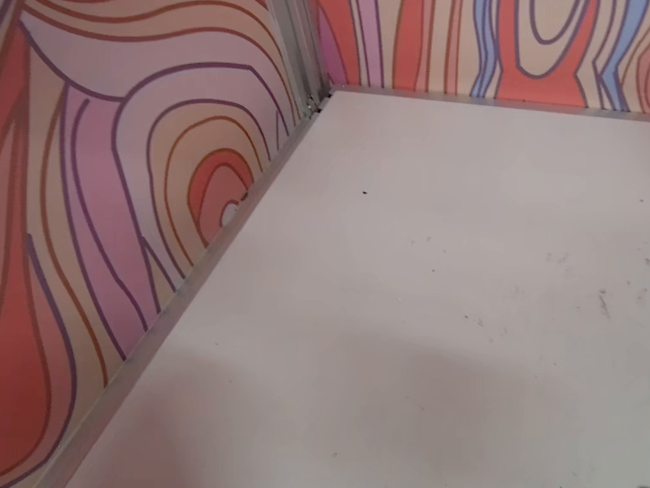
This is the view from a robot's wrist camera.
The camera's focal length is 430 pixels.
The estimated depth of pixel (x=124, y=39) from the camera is 37 centimeters.
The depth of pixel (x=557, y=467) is 22 centimeters.
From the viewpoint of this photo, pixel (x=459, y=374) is 27 centimeters away.
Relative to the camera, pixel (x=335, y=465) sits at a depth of 26 centimeters.
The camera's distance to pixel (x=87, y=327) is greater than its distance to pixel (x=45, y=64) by 6 centimeters.
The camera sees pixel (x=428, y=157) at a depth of 42 centimeters.
